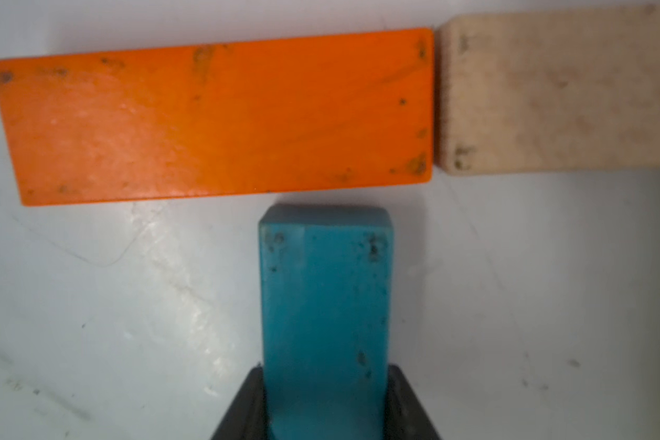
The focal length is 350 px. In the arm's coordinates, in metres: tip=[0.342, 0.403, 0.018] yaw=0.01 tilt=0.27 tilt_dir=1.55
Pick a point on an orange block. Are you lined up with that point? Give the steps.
Orange block: pixel (211, 116)
Going straight down, the gripper lands at: (324, 390)
Gap right in the picture ≈ -0.023 m
Gap up in the picture ≈ 0.067 m
Picture right, in the arm's axes = (cos(yaw), sin(yaw)) = (cos(0.01), sin(0.01)) = (1.000, 0.010)
Picture up, in the arm's axes = (-sin(yaw), cos(yaw)) = (-0.010, 1.000)
Move = gap right * picture right + gap up * picture up = -0.023 * (1.000, 0.010) + 0.067 * (-0.010, 1.000) = (-0.024, 0.067) m
Goal = tip + move = (0.342, 0.403) + (-0.024, 0.067) = (0.318, 0.470) m
Length of the move = sqrt((-0.024)^2 + 0.067^2) = 0.071 m
Lined up (within 0.02 m)? 0.071 >= 0.02, so no
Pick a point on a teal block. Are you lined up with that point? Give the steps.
Teal block: pixel (323, 313)
Going straight down, the gripper lands at: (324, 390)
Gap right in the picture ≈ -0.001 m
Gap up in the picture ≈ 0.030 m
Picture right, in the arm's axes = (cos(yaw), sin(yaw)) = (cos(0.01), sin(0.01)) = (1.000, 0.010)
Picture up, in the arm's axes = (-sin(yaw), cos(yaw)) = (-0.010, 1.000)
Move = gap right * picture right + gap up * picture up = -0.001 * (1.000, 0.010) + 0.030 * (-0.010, 1.000) = (-0.001, 0.030) m
Goal = tip + move = (0.342, 0.403) + (-0.001, 0.030) = (0.341, 0.433) m
Length of the move = sqrt((-0.001)^2 + 0.030^2) = 0.030 m
Lined up (within 0.02 m)? 0.030 >= 0.02, so no
